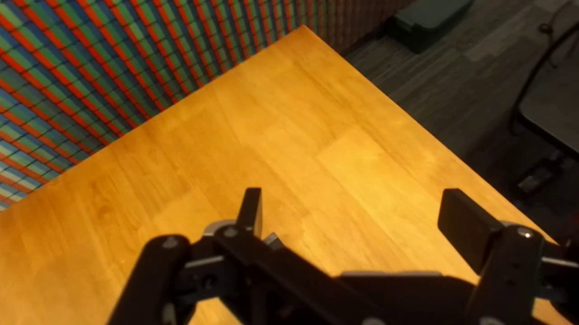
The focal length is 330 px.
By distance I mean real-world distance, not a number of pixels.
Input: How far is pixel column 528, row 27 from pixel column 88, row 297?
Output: Around 1794 millimetres, point to point.
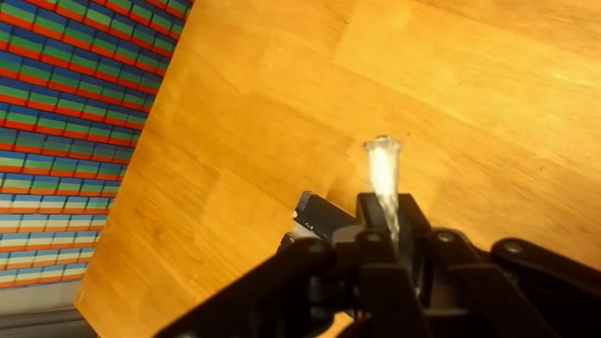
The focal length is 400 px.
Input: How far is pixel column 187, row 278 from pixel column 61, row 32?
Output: Around 484 millimetres, point to point.
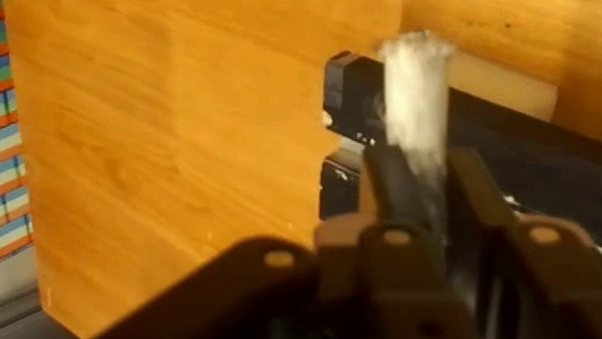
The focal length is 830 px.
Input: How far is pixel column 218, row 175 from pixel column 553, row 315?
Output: Around 342 millimetres, point to point.
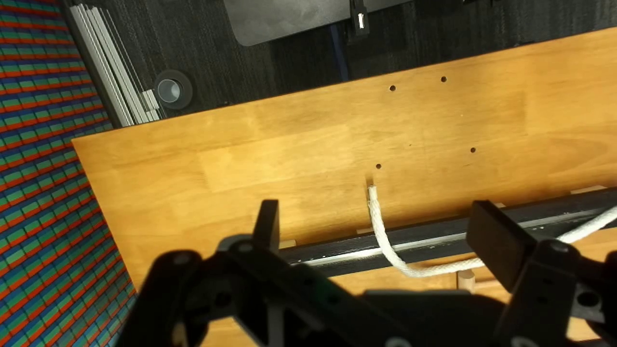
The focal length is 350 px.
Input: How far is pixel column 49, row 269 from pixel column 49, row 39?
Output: Around 647 millimetres, point to point.
